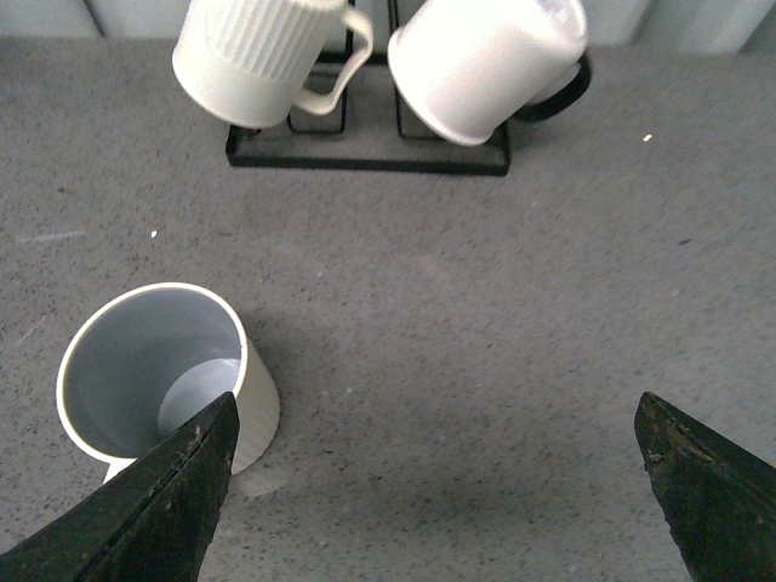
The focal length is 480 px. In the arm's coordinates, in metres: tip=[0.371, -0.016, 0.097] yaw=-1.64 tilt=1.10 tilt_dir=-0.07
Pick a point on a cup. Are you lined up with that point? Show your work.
Cup: at (246, 53)
Where the gripper would land if lowered vertically: (401, 530)
Offset right in the image ≈ -0.091 m
Offset up in the image ≈ 0.230 m
Image right, in the arm's axes = (cos(yaw), sin(yaw)) = (cos(-1.64), sin(-1.64)) = (-0.069, -0.998)
Image up, in the arm's axes = (-sin(yaw), cos(yaw)) = (0.998, -0.069)
Move = offset right * image right + offset up * image up = -0.091 * (-0.069, -0.998) + 0.230 * (0.998, -0.069) = (0.236, 0.075) m
Goal = tip + move = (0.371, -0.016) + (0.236, 0.075) = (0.607, 0.059) m
Length of the move = sqrt(0.236^2 + 0.075^2) = 0.248 m
Lined up (within 0.02 m)? 0.248 >= 0.02, so no
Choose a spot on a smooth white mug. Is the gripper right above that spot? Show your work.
Smooth white mug: at (467, 61)
Where the gripper would land if lowered vertically: (401, 530)
Offset right in the image ≈ 0.035 m
Offset up in the image ≈ 0.223 m
Image right, in the arm's axes = (cos(yaw), sin(yaw)) = (cos(-1.64), sin(-1.64)) = (-0.069, -0.998)
Image up, in the arm's axes = (-sin(yaw), cos(yaw)) = (0.998, -0.069)
Move = offset right * image right + offset up * image up = 0.035 * (-0.069, -0.998) + 0.223 * (0.998, -0.069) = (0.220, -0.050) m
Goal = tip + move = (0.371, -0.016) + (0.220, -0.050) = (0.591, -0.066) m
Length of the move = sqrt(0.220^2 + (-0.050)^2) = 0.226 m
Lined up (within 0.02 m)? 0.226 >= 0.02, so no
